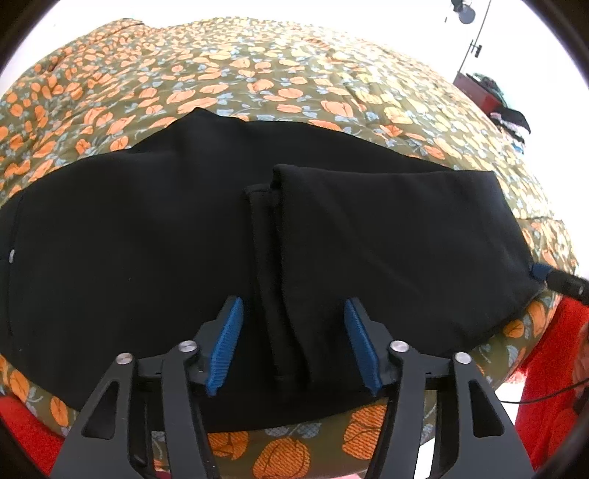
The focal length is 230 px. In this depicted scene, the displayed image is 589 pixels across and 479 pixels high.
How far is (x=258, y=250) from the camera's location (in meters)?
0.12

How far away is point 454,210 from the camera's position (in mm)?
155

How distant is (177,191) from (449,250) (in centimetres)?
19.6

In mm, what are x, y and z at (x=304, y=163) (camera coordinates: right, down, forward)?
(10, -60, 163)

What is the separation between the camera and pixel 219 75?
307 mm

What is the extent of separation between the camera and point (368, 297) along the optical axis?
118 millimetres

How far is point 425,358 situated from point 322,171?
11.9 centimetres

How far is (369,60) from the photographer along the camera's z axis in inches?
18.90

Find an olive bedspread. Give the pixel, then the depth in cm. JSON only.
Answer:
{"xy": [258, 74], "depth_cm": 31.7}

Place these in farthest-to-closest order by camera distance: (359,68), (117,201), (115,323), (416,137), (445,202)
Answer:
(359,68) → (416,137) → (445,202) → (117,201) → (115,323)

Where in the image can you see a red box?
[482,92]

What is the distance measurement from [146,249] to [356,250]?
0.407 feet

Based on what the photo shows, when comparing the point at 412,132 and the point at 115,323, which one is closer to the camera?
the point at 115,323

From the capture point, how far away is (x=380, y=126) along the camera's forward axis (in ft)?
0.89

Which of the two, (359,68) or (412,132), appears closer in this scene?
(412,132)

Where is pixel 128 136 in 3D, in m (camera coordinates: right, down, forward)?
(-0.193, -0.127, 0.195)

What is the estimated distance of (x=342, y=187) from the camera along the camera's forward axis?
13.7 cm

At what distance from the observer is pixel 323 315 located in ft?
0.37

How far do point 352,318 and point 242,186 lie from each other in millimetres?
105
